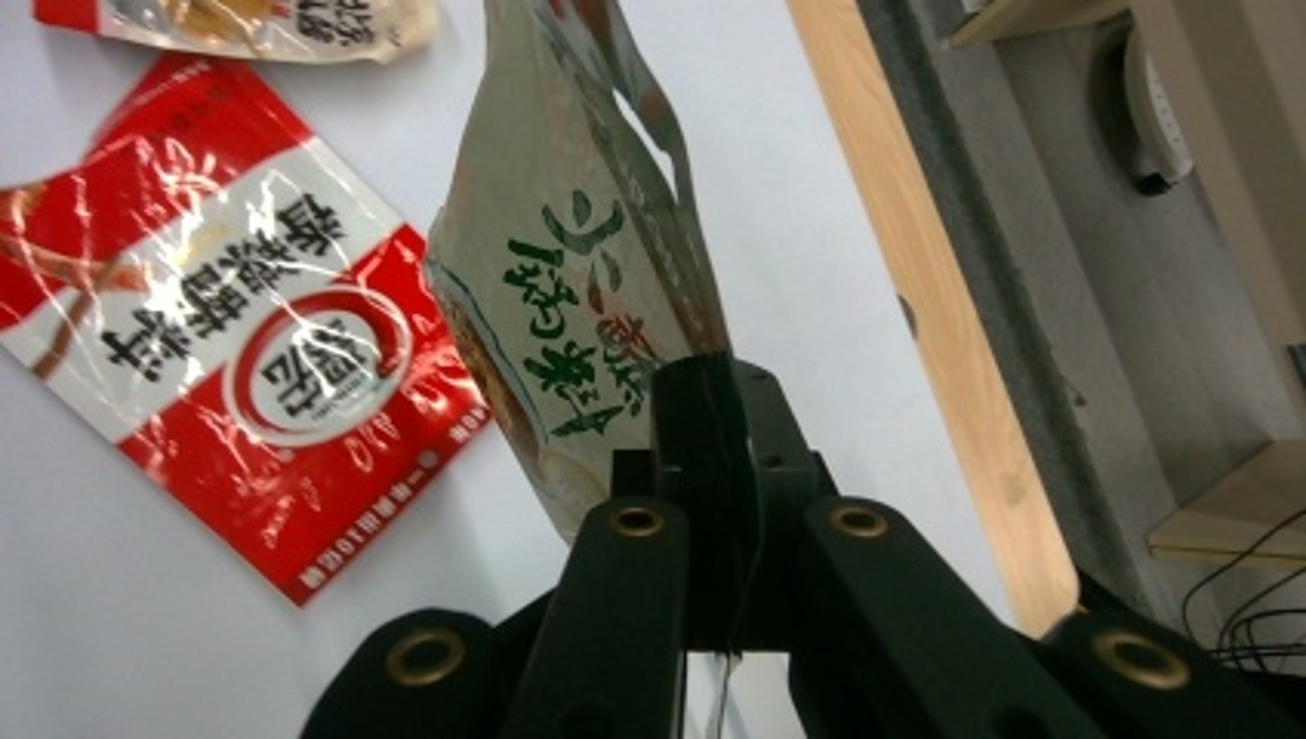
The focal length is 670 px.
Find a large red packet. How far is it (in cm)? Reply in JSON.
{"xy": [220, 315], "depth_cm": 29.4}
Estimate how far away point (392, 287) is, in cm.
32.8
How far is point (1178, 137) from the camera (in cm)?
149.3
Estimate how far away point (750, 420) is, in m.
0.088
